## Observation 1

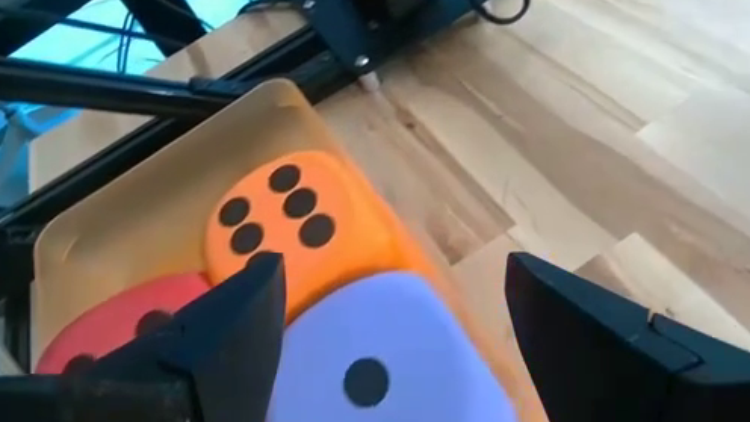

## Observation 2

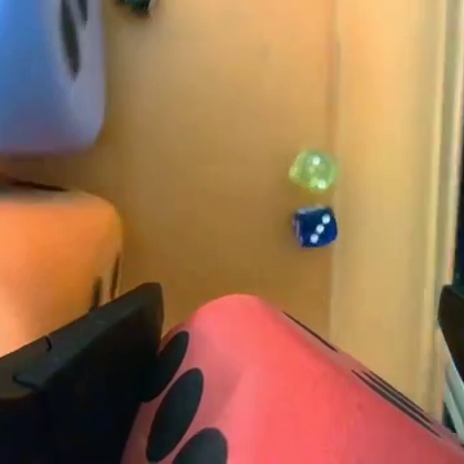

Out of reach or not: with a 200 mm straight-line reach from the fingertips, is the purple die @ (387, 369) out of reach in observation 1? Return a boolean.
False
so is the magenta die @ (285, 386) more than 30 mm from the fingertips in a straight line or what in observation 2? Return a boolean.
True
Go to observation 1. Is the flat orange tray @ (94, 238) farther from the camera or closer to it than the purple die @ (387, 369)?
farther
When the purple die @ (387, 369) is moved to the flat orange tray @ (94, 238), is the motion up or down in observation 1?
up
